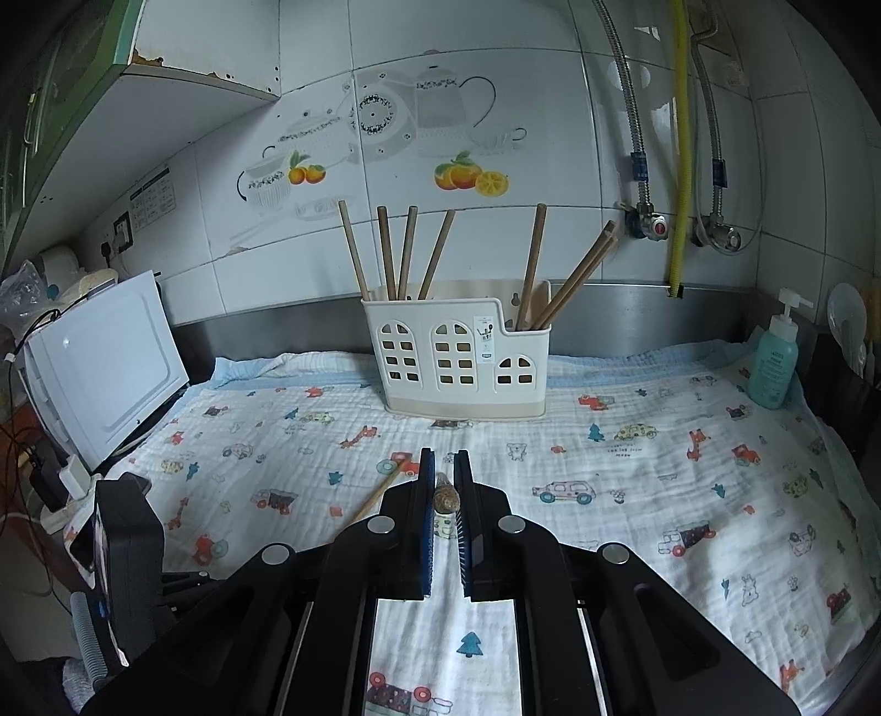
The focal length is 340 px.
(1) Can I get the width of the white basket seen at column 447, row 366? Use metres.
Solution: Something like 0.188 metres.
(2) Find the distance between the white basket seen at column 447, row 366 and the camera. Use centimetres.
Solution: The depth is 35.7 centimetres.
